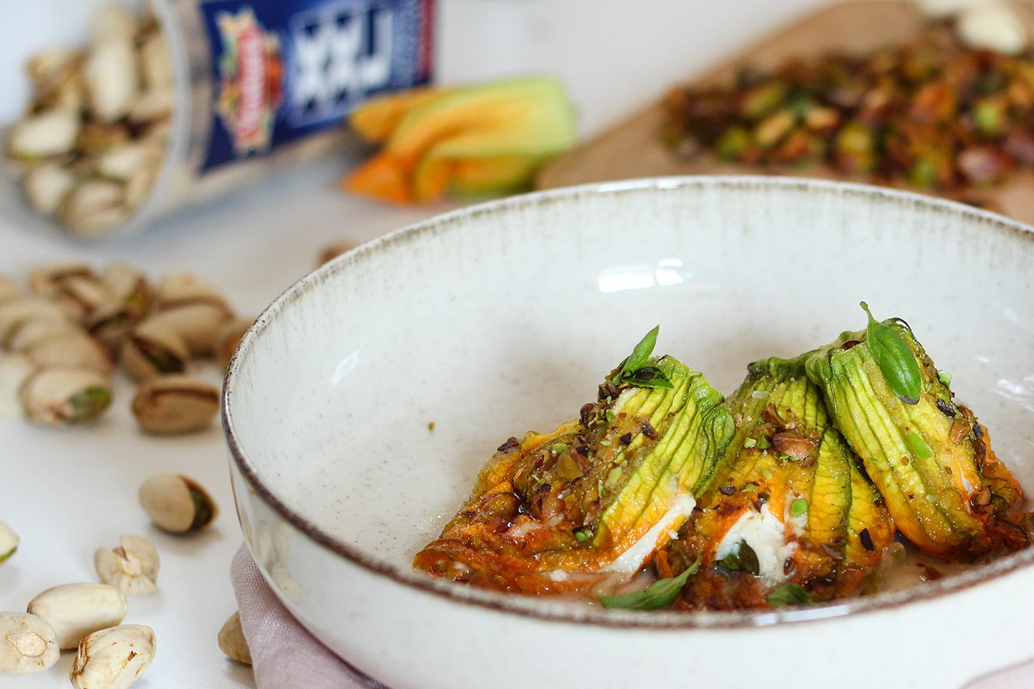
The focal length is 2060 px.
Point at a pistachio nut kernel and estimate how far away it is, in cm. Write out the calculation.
Position in the image: (78, 609)
Edges: (29, 612), (124, 605)
Span in the image = sqrt((124 - 29)**2 + (612 - 605)**2) = 95 px
Actual span ~ 2.3 cm
Depth = focal length * actual span / span in the image = 2060 * 2.3 / 95 = 49.9 cm
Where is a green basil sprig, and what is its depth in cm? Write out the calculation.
Position in the image: (651, 592)
Edges: (602, 605), (697, 562)
Span in the image = sqrt((697 - 602)**2 + (605 - 562)**2) = 104 px
Actual span ~ 2.1 cm
Depth = focal length * actual span / span in the image = 2060 * 2.1 / 104 = 41.6 cm
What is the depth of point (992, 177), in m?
0.691
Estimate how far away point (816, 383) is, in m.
0.456
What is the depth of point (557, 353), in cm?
53.6
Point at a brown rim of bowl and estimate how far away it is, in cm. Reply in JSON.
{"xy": [703, 618], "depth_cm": 37.4}
